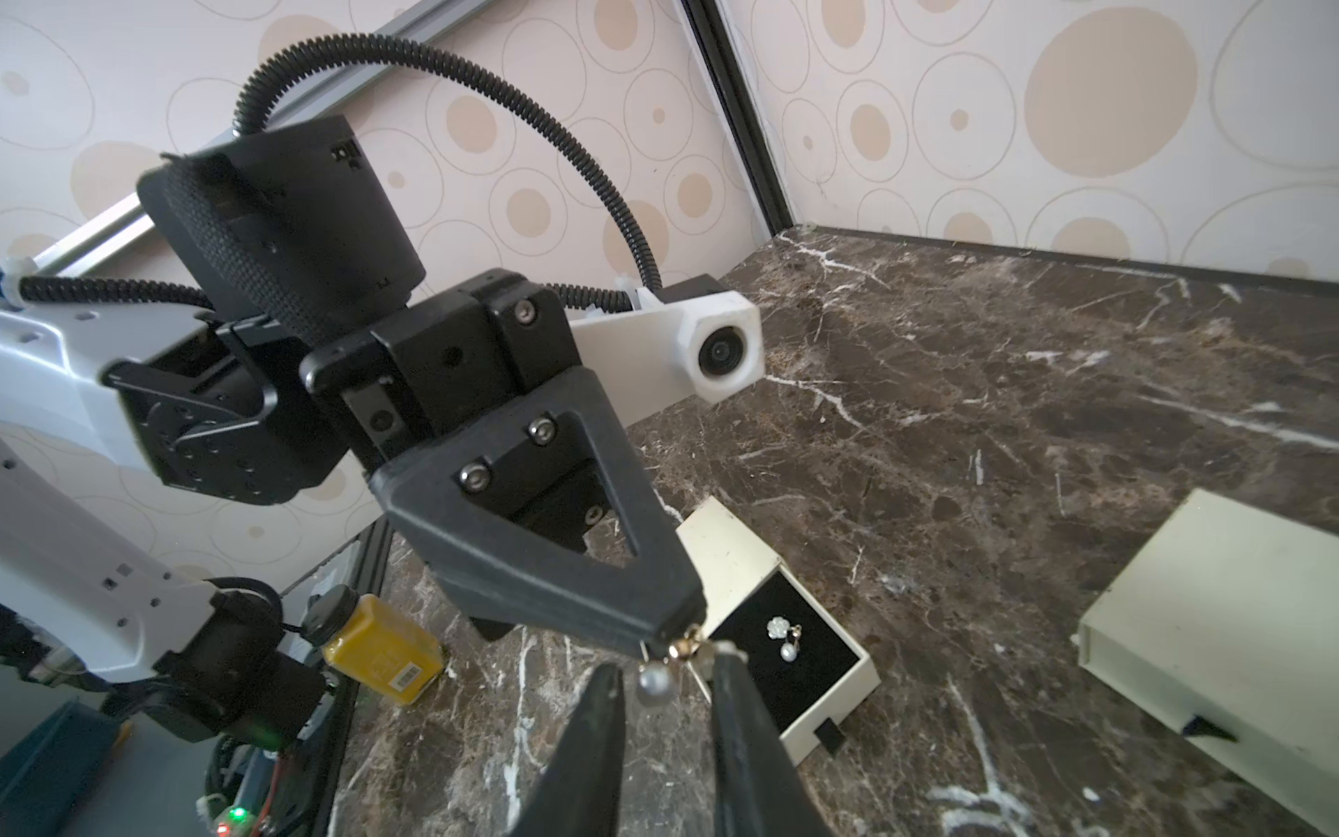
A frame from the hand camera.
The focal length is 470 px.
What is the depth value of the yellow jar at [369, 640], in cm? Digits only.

36.8

